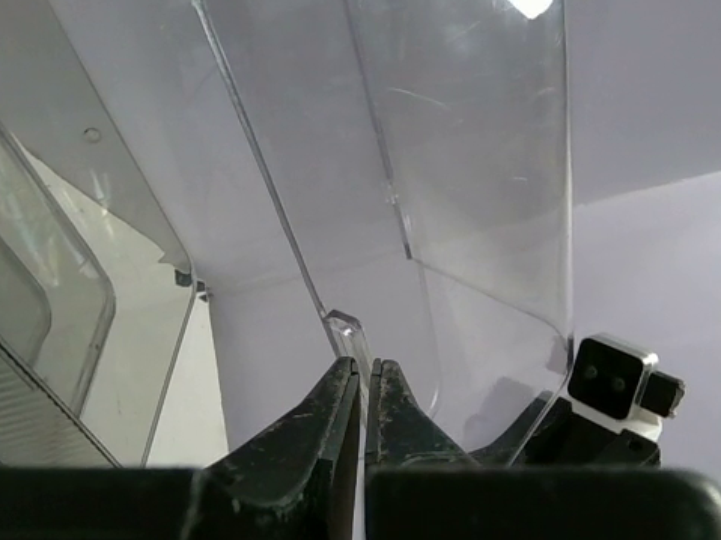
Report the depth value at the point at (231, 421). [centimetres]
Roughly 91.7 centimetres.

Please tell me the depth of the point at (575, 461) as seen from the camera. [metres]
The camera is 0.311 metres from the point at (575, 461).

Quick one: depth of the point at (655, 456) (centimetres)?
29.4 centimetres, roughly.

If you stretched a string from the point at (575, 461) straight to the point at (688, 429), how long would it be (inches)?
22.3 inches or so.

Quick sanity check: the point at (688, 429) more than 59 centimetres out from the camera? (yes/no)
Yes

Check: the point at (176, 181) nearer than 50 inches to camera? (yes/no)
Yes

